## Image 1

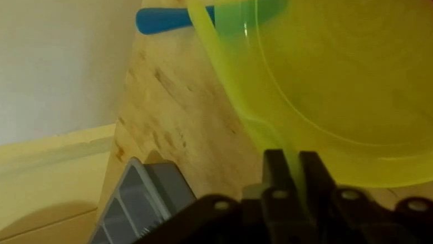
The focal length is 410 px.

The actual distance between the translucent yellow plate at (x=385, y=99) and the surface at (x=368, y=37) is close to 34 mm.
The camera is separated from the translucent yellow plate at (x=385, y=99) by 216 mm.
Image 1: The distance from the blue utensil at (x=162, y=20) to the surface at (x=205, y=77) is 65 mm.
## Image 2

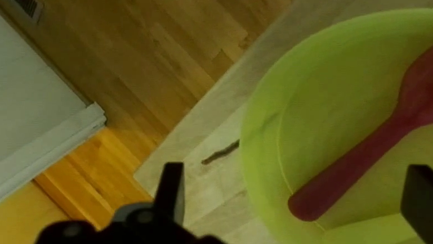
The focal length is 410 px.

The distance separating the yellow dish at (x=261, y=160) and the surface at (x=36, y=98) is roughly 1628 mm.
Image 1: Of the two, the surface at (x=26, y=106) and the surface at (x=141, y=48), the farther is the surface at (x=26, y=106).
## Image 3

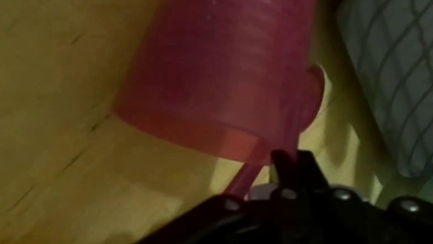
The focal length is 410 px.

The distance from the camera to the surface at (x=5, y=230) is 183 mm.
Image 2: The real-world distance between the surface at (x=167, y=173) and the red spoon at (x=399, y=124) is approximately 129 mm.
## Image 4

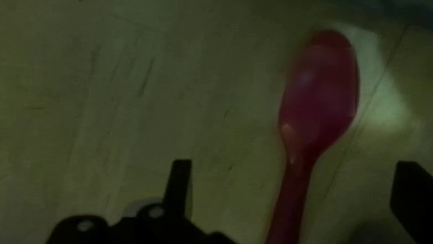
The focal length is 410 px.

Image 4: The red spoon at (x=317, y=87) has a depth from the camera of 162 mm.
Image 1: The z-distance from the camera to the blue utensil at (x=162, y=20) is 351 mm.
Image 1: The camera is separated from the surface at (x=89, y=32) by 1887 mm.
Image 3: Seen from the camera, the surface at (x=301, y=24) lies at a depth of 164 mm.
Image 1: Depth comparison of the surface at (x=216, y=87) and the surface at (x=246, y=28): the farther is the surface at (x=216, y=87).
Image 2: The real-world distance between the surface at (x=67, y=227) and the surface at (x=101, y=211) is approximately 2285 mm.
